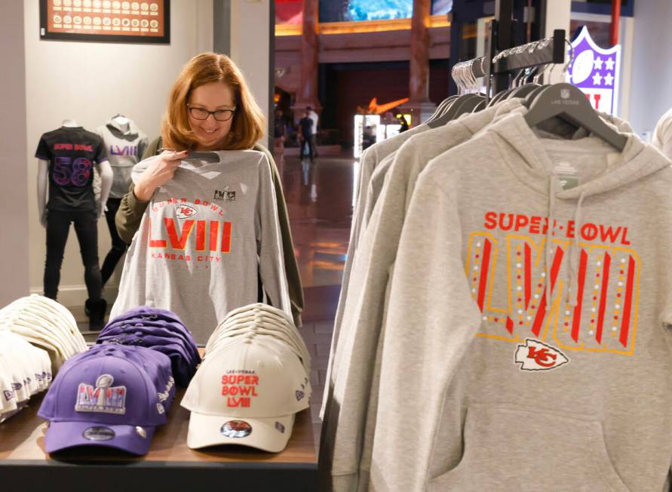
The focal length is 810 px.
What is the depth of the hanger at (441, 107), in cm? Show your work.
Edges: (455, 94), (427, 122)
Actual span ≈ 11.2 cm
Span in pixels = √((455 − 427)² + (122 − 94)²) = 40 px
Depth = focal length × actual span ÷ span in pixels = 810 × 11.2 ÷ 40 = 226.8 cm
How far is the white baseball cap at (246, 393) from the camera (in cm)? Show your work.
Edges: (181, 399), (309, 398)
Actual span ≈ 20.9 cm
Span in pixels = √((309 − 181)² + (399 − 398)²) = 128 px
Depth = focal length × actual span ÷ span in pixels = 810 × 20.9 ÷ 128 = 132.3 cm
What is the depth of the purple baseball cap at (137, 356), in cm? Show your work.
Edges: (90, 347), (170, 406)
Actual span ≈ 17.2 cm
Span in pixels = √((170 − 90)² + (406 − 347)²) = 99 px
Depth = focal length × actual span ÷ span in pixels = 810 × 17.2 ÷ 99 = 140.7 cm
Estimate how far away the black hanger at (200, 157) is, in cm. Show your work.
Edges: (184, 158), (219, 158)
Actual span ≈ 10.5 cm
Span in pixels = 219 − 184 = 35 px
Depth = focal length × actual span ÷ span in pixels = 810 × 10.5 ÷ 35 = 243.0 cm
